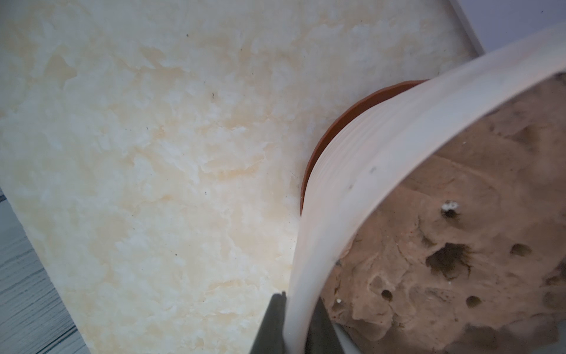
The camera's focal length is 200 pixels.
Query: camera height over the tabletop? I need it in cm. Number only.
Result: 21.1
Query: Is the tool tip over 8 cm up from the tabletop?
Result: Yes.
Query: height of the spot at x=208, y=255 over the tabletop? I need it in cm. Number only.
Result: 0.0
